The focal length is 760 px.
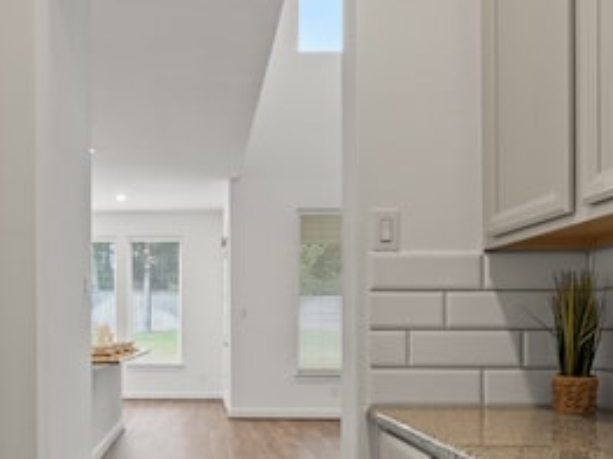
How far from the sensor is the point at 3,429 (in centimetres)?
208

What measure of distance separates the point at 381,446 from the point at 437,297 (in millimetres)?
470

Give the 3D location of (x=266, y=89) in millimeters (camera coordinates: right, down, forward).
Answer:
(-448, -1422, 8211)

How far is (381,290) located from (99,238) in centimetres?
924

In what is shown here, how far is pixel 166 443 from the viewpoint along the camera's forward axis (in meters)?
6.78

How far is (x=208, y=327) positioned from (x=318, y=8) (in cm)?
483

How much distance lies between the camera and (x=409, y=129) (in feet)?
7.70

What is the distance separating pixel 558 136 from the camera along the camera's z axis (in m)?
1.92

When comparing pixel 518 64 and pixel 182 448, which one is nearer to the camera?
pixel 518 64

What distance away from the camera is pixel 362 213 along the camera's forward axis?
2305mm

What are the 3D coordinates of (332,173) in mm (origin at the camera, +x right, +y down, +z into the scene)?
(250, -599, 8901)

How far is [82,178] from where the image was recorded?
136 inches

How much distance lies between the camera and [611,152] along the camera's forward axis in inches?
67.9

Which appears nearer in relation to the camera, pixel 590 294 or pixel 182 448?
pixel 590 294

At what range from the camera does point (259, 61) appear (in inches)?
195

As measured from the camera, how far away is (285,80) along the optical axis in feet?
27.0

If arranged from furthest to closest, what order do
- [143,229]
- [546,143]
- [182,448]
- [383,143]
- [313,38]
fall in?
[143,229] > [313,38] > [182,448] > [383,143] > [546,143]

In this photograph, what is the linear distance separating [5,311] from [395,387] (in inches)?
45.6

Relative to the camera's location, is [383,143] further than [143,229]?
No

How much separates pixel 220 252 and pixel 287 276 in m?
2.46

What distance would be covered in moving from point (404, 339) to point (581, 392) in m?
0.48

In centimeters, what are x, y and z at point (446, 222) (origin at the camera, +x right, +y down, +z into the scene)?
(40, -1, 234)

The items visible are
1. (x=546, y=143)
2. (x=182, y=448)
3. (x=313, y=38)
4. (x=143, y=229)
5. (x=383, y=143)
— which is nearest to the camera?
(x=546, y=143)
